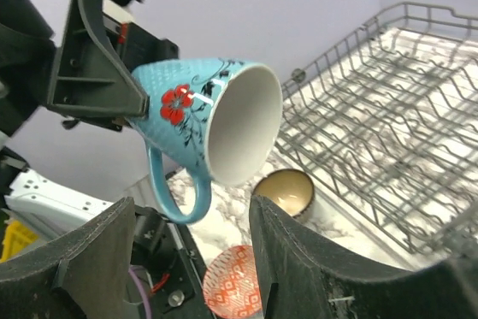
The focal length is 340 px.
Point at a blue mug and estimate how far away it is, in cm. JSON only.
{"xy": [205, 103], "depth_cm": 19.2}
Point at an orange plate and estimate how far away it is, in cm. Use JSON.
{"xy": [230, 283], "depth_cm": 55.2}
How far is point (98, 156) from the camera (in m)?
0.816
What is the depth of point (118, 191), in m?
0.891
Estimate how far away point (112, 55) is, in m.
0.238
